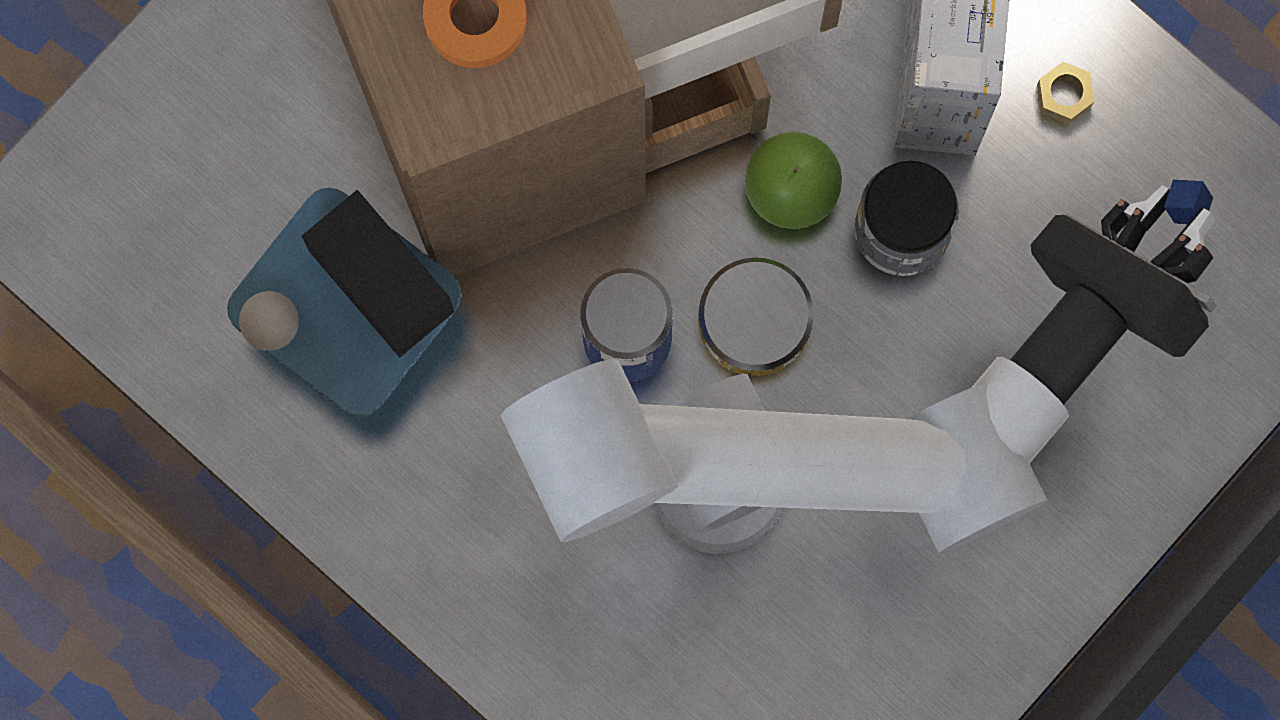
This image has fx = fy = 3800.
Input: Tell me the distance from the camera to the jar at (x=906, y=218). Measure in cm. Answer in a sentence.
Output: I'd estimate 275 cm.
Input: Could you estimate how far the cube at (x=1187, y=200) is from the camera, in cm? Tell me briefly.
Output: About 247 cm from the camera.
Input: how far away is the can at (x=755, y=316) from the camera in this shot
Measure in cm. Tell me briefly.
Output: Roughly 280 cm.
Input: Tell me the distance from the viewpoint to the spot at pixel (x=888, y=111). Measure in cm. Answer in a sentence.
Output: I'd say 286 cm.
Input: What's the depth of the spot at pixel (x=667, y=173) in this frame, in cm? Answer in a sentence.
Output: It's 285 cm away.
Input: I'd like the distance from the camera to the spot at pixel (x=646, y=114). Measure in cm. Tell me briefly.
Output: Roughly 263 cm from the viewpoint.
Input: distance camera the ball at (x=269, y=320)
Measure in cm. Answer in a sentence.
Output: The depth is 271 cm.
